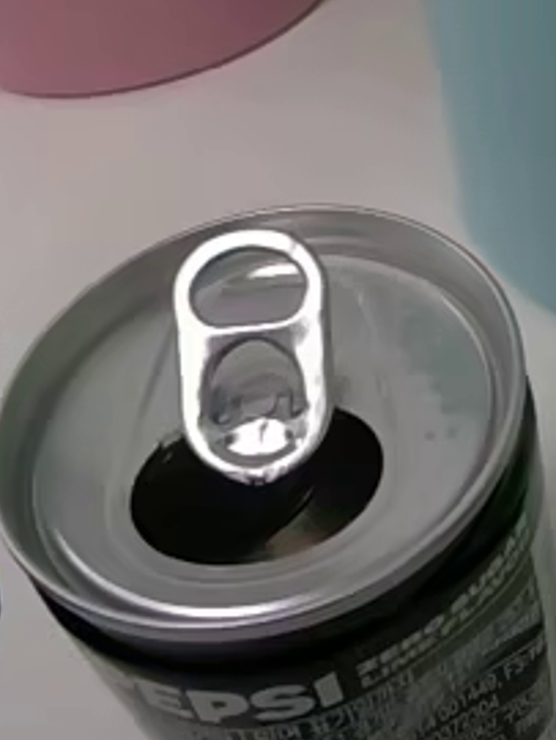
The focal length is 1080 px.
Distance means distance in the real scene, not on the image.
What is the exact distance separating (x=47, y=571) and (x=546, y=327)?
0.17 metres

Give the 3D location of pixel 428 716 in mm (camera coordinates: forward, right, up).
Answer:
(108, 15, -33)

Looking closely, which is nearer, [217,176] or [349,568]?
[349,568]

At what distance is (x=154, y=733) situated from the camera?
0.362ft

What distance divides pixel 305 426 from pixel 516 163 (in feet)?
0.44

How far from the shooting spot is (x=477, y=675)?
0.11 m

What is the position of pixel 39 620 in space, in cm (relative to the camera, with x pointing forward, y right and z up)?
(22.1, -4.6, -4.8)

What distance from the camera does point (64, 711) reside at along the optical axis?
0.21 m

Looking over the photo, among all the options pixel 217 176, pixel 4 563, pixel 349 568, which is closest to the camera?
pixel 349 568

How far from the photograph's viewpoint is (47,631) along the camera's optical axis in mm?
218

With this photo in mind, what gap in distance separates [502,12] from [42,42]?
0.20m

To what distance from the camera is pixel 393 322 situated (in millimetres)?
108

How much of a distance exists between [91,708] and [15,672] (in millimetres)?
19

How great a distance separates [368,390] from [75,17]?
26.6 cm

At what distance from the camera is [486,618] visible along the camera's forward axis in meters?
0.10

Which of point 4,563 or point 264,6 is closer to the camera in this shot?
point 4,563

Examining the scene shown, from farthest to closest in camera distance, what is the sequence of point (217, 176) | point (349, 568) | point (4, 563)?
point (217, 176) → point (4, 563) → point (349, 568)

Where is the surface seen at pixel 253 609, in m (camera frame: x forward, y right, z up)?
(0.091, -0.002, -0.019)

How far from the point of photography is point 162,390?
0.361ft

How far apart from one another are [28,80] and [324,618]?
30.4 cm

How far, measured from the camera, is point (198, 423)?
0.341 ft

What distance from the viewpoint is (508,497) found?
97 millimetres
